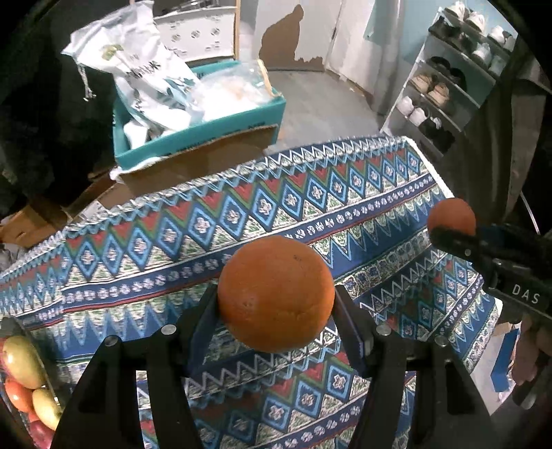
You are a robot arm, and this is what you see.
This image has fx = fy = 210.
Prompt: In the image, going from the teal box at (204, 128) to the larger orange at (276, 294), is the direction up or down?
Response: down

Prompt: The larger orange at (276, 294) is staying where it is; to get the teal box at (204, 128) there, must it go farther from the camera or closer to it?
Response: closer

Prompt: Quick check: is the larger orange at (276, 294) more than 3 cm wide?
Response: yes

